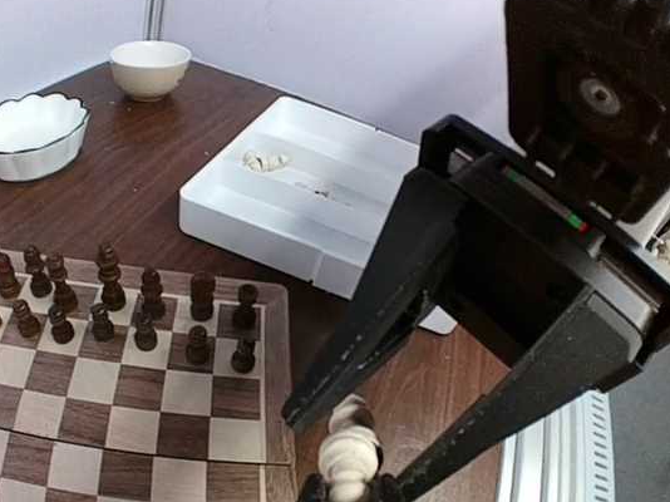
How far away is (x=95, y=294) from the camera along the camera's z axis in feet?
0.887

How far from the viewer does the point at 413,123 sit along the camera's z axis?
68.8 cm

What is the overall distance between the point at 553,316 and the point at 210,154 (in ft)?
1.426

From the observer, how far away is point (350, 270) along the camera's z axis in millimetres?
345

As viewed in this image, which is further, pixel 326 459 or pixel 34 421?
pixel 34 421

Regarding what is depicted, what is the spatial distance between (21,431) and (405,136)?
0.672m

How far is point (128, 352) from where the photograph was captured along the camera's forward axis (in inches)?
9.74

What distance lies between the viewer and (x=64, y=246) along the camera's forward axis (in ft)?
1.049

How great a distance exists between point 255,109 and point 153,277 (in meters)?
0.406

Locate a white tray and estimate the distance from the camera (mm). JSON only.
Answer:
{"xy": [348, 230], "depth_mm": 421}

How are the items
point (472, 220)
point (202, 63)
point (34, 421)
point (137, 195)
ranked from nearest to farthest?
point (472, 220), point (34, 421), point (137, 195), point (202, 63)

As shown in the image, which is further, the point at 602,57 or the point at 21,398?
the point at 21,398

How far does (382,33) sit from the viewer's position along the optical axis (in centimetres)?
61.7

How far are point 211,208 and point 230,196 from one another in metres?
0.079

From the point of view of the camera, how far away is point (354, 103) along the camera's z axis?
70.2 cm

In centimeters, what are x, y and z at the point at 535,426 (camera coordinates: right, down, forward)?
(17.3, 14.9, 31.4)

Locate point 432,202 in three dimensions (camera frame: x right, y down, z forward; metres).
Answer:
(0.027, -0.014, 0.116)

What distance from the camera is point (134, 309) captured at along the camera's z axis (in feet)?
0.889
